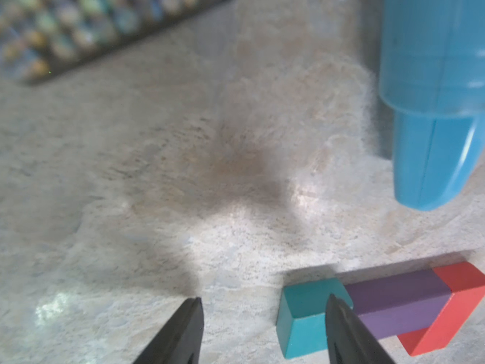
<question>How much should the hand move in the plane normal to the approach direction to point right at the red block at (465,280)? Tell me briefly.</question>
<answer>Go 10.8 centimeters to the right and 2.2 centimeters down.</answer>
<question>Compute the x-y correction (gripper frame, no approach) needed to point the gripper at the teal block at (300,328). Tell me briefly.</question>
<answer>Approximately 1.5 centimeters to the right and 1.8 centimeters down.</answer>
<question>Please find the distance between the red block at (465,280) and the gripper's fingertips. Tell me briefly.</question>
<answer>The fingertips are 11.4 centimeters from the red block at (465,280).</answer>
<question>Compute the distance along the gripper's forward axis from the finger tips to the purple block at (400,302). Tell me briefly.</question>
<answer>1.5 centimeters.</answer>
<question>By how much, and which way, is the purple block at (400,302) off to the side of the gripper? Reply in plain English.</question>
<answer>Roughly 6.4 centimeters to the right for the purple block at (400,302).</answer>
